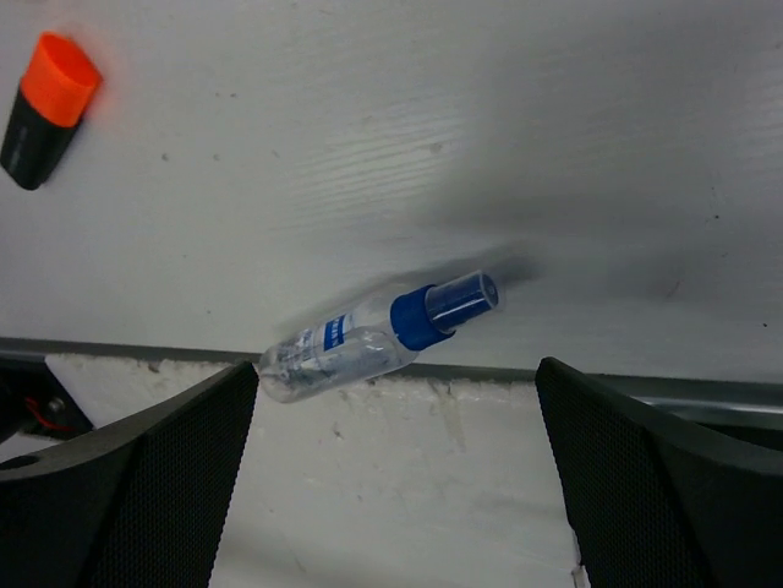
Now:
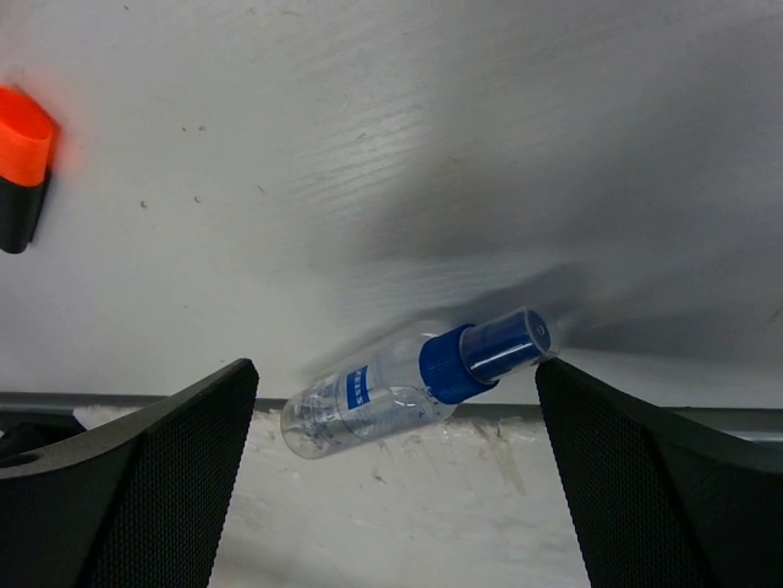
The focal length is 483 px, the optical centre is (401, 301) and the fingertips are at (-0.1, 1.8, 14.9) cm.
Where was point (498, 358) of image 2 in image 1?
[456, 310]
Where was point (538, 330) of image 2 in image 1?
[490, 289]
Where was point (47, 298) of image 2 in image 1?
[47, 237]
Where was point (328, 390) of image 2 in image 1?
[307, 336]
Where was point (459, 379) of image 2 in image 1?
[423, 327]
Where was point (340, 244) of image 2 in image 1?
[336, 209]
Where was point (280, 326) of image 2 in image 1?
[270, 281]
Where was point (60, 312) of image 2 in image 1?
[58, 253]
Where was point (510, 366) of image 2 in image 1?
[466, 319]
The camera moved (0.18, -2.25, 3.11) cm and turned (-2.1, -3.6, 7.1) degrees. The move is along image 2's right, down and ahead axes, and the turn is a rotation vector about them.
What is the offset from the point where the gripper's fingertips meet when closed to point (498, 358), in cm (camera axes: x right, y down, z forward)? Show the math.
Same point in image 1: (456, 310)
Lens distortion: small
With the camera's turn undone = (456, 310) rotated by (2.1, 3.6, -7.1) degrees = (487, 284)
Disparity in y = 284 - 358 = -74 px
Pixels from centre = 284 - 301 = -17 px
Depth = (focal length * move down - pixels from centre * move ahead) / disparity = (483 * (-2.25) - (-17) * 3.11) / (-74) = (-1086.75 - (-52.87)) / (-74) = -1033.88 / (-74) = 14.0 cm
Right of the camera = (x - centre x) * depth / focal length = (498 - 401) * 14.0 / 483 = 2.8 cm
Down from the camera = (y - centre y) * depth / focal length = (358 - 301) * 14.0 / 483 = 1.7 cm
Offset = (right, down, depth) - fingertips = (2.8, 1.7, 14.0) - (-0.1, 1.8, 14.9) = (2.9, -0.1, -0.9) cm
If I closed now, would that point be between the fingertips? maybe
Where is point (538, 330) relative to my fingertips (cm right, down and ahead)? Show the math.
Same point in image 1: (490, 289)
Lens distortion: small
With the camera's turn undone = (490, 289) rotated by (2.1, 3.6, -7.1) degrees = (519, 258)
Disparity in y = 258 - 330 = -72 px
Pixels from centre = 258 - 301 = -43 px
Depth = (focal length * move down - pixels from centre * move ahead) / disparity = (483 * (-2.25) - (-43) * 3.11) / (-72) = (-1086.75 - (-133.73)) / (-72) = -953.02 / (-72) = 13.2 cm
Right of the camera = (x - centre x) * depth / focal length = (538 - 401) * 13.2 / 483 = 3.7 cm
Down from the camera = (y - centre y) * depth / focal length = (330 - 301) * 13.2 / 483 = 0.8 cm
Offset = (right, down, depth) - fingertips = (3.7, 0.8, 13.2) - (-0.1, 1.8, 14.9) = (3.8, -1.0, -1.7) cm
If I closed now, would that point be between the fingertips? no
